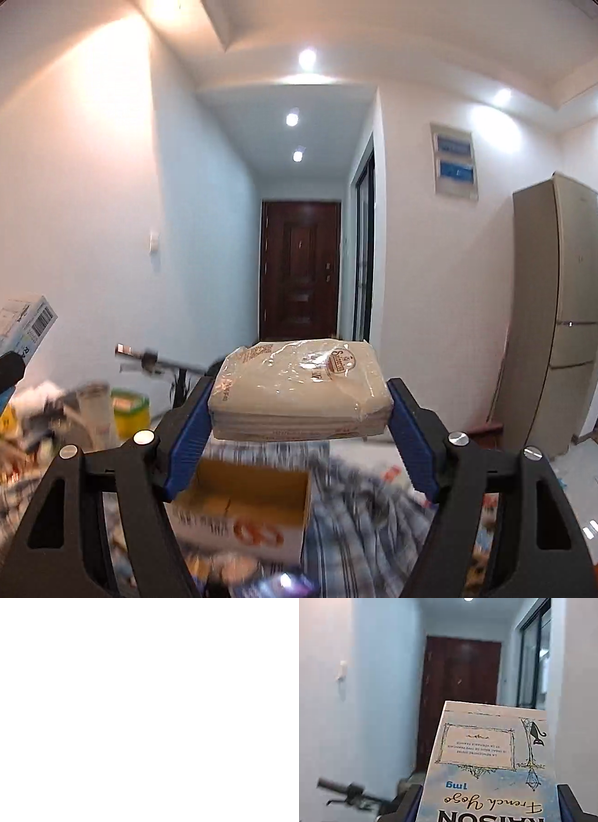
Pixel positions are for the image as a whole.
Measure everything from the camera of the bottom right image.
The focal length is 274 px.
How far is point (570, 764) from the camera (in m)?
1.68
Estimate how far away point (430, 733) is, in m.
4.26
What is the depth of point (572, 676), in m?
1.67
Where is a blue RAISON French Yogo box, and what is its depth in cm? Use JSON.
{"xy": [488, 797], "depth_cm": 9.9}
